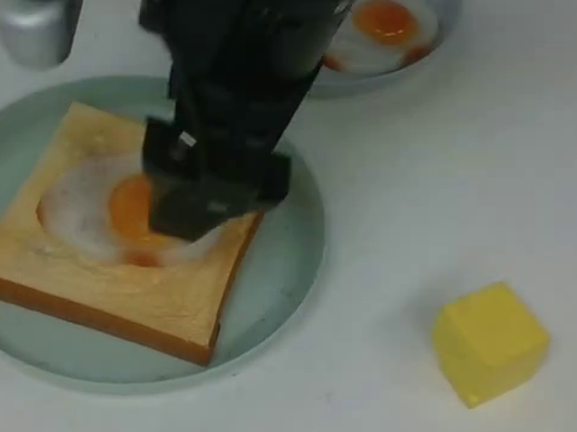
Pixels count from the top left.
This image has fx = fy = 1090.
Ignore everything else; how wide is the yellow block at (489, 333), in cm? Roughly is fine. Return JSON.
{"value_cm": 5}

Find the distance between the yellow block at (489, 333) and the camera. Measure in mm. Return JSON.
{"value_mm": 464}

